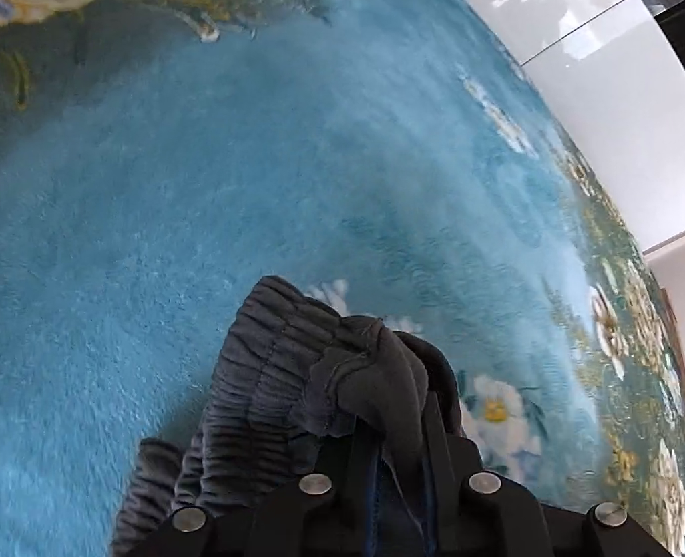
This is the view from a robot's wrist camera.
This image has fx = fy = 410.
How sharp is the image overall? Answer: Slightly soft and grainy
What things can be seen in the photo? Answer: A dark grey garment with a gathered elastic edge, a blue carpet with flowers, glossy white floor tiles and black gripper parts with silver bolts.
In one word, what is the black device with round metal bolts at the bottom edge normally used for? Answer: Gripping
If I'm looking through this camera, how far away is the point at (x=553, y=228)? [cm] Answer: 55.2 cm
